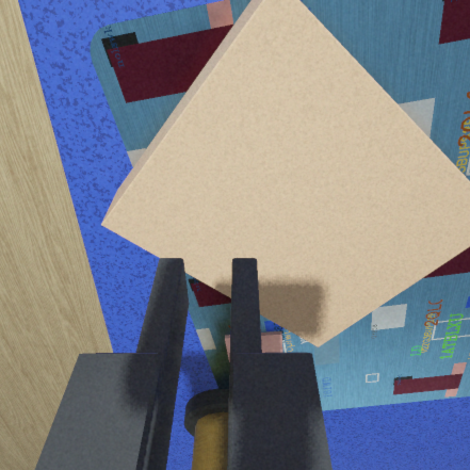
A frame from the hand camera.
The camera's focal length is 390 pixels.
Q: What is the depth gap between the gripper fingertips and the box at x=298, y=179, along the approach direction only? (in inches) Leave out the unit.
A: 3.8
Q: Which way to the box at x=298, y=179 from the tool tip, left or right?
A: right
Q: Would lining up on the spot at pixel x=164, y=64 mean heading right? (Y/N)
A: N
